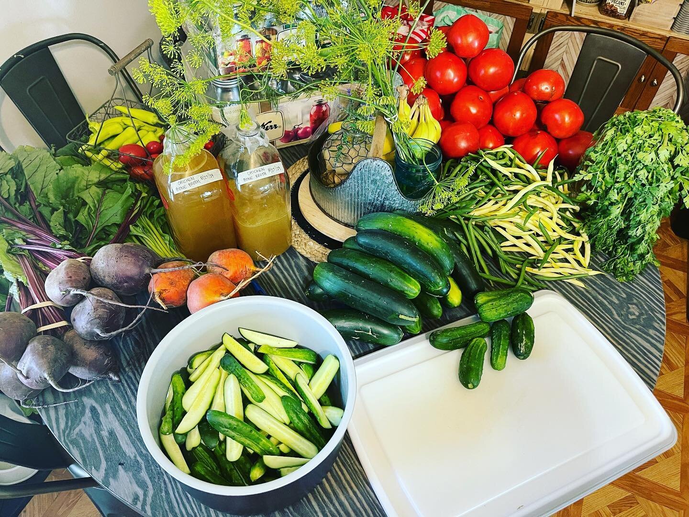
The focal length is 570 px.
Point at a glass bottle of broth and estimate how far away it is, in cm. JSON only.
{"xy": [258, 194], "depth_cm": 84.8}
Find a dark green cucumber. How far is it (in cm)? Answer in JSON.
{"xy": [364, 295], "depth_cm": 80.2}
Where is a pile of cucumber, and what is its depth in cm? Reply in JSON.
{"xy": [249, 410], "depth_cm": 69.3}
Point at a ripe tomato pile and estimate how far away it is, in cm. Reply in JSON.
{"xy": [495, 100], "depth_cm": 122.3}
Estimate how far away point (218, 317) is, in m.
0.739
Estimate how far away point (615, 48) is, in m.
1.344
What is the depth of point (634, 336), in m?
0.887
